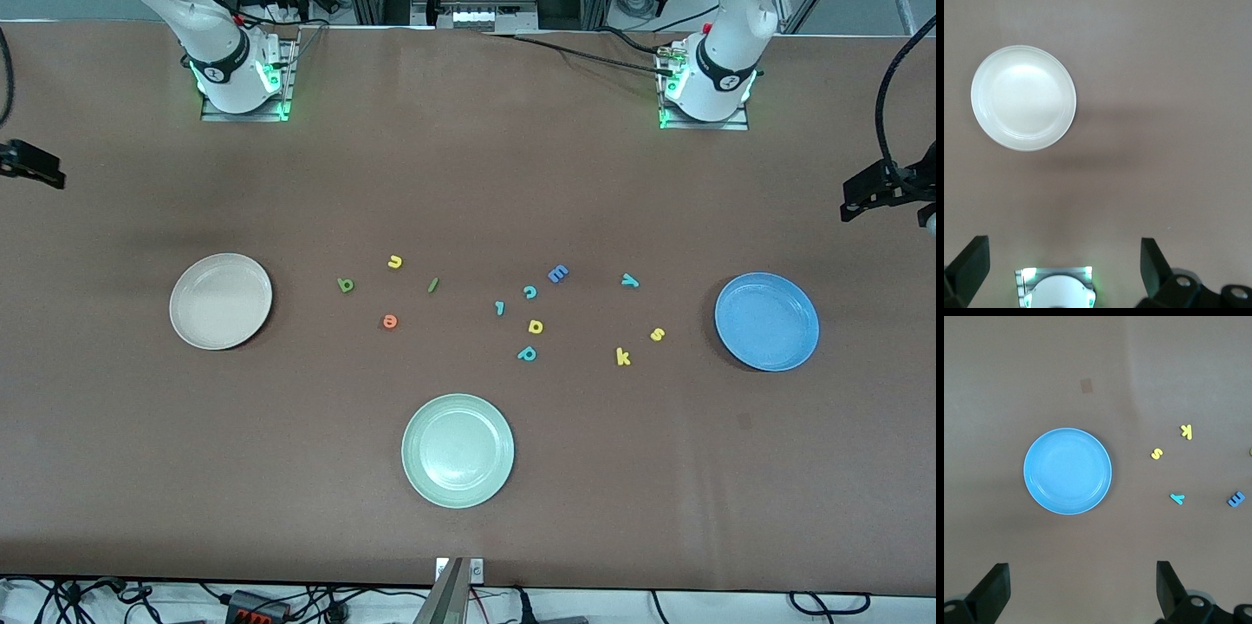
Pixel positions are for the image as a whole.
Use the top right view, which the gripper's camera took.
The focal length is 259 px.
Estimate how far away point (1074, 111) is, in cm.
49.5
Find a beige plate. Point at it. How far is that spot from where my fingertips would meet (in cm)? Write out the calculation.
Where the fingertips would meet: pixel (1067, 243), depth ≈ 16.4 cm
Beige plate: pixel (1023, 98), depth ≈ 50.6 cm
Forward = object depth - fingertip depth = 50.6 - 16.4 = 34.2 cm
Right of the fingertips ≈ -10.8 cm
Down from the fingertips ≈ -15.9 cm
Distance = sqrt(forward^2 + right^2 + down^2) = sqrt(34.2^2 + (-10.8)^2 + (-15.9)^2) = 39.2 cm
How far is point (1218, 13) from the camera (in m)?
0.467
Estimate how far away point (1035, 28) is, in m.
0.468
